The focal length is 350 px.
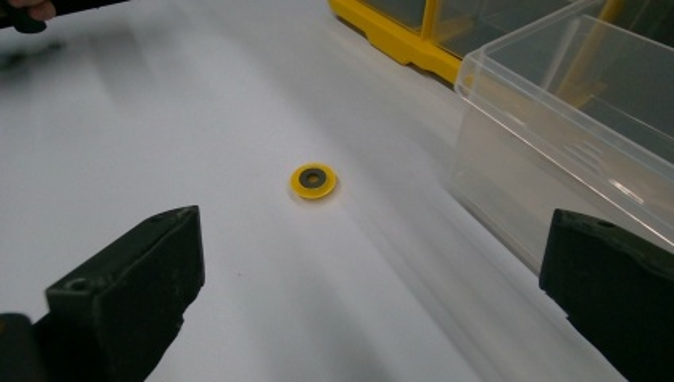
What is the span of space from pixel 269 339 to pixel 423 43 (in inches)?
10.11

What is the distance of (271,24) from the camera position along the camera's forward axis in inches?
14.77

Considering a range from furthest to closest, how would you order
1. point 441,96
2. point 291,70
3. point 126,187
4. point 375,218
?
1. point 291,70
2. point 441,96
3. point 126,187
4. point 375,218

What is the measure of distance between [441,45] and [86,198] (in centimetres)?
28.9

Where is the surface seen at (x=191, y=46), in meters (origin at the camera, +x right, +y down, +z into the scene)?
(-0.148, -0.147, 0.352)

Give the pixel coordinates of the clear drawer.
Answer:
(571, 120)

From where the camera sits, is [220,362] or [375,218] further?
[375,218]

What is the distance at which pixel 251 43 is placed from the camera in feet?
1.149

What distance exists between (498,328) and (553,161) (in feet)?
0.293

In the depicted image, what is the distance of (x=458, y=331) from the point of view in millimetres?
167

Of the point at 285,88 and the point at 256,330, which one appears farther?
the point at 285,88

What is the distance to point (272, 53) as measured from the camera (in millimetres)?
337

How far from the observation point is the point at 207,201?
22.4 cm

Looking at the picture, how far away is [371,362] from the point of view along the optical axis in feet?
0.524

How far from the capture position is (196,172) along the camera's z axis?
24.0cm

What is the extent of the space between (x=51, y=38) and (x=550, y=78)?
1.570ft

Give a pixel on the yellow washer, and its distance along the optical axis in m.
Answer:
(312, 182), 0.228 m

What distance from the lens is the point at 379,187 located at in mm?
226

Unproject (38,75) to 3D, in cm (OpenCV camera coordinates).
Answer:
(-28.5, -11.0, 32.9)
